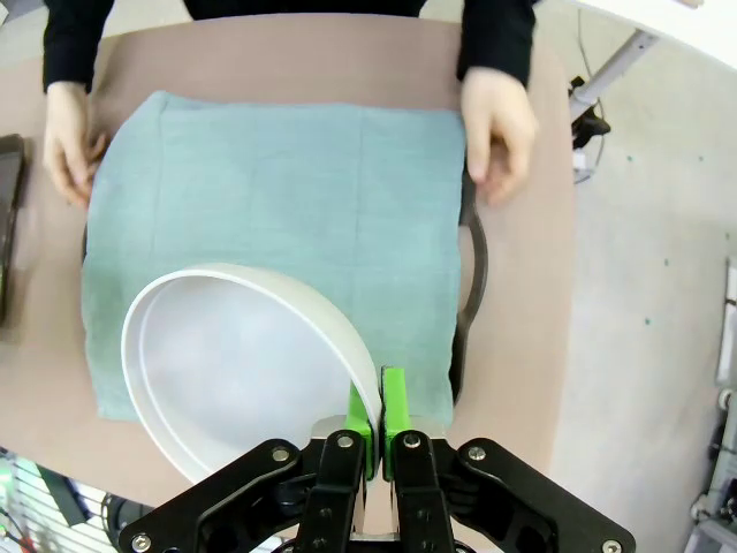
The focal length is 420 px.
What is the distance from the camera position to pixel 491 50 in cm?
33.8

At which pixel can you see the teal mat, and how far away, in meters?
[289,186], 0.403 meters

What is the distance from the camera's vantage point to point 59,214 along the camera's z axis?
41.1cm

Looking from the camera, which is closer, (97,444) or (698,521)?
(97,444)

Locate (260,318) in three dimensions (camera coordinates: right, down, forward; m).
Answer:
(-0.043, 0.013, 0.153)

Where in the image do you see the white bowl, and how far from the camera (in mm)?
(232, 369), 163 mm

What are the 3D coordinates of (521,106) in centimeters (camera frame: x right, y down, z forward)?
(13.2, -16.1, 33.8)

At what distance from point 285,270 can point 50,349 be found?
0.33 meters

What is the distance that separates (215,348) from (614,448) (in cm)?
159.7

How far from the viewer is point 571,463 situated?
1298mm

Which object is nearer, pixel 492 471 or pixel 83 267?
pixel 492 471

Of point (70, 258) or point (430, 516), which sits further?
point (70, 258)

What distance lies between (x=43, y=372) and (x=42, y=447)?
0.354 feet

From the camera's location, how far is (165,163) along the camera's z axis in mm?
399

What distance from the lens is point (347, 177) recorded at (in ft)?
1.32

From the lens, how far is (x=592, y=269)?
1.32m

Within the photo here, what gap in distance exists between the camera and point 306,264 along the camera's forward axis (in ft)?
1.31

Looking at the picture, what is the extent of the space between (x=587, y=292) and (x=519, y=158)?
3.783 ft

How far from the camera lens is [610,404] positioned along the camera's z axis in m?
1.30
